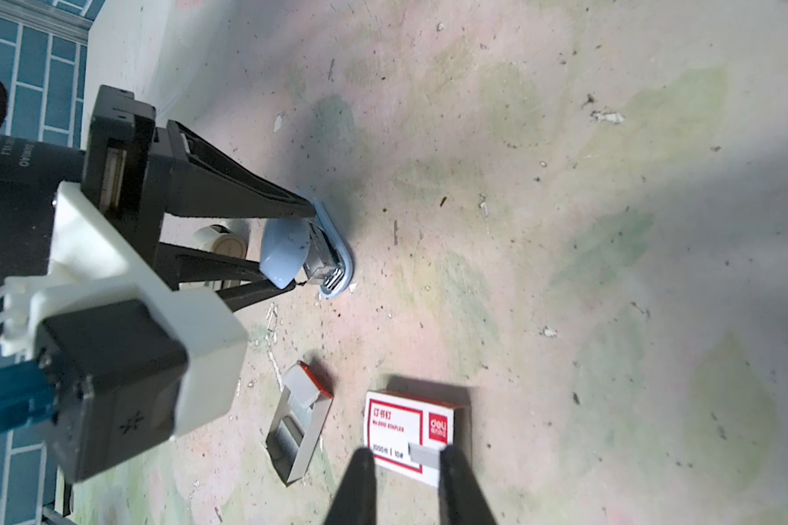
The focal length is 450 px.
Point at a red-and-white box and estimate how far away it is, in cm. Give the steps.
Pixel: (409, 428)
Edge pixels: (406, 475), (419, 399)
Size in the image = √((419 − 406)² + (475 − 399)²) = 77 px
Actual size ≈ 3.1 cm
Depth = focal length × actual size / size in the image = 450 × 3.1 / 77 = 18.1 cm
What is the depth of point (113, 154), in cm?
15.5
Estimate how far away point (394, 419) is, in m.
0.200
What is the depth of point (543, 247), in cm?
17.6
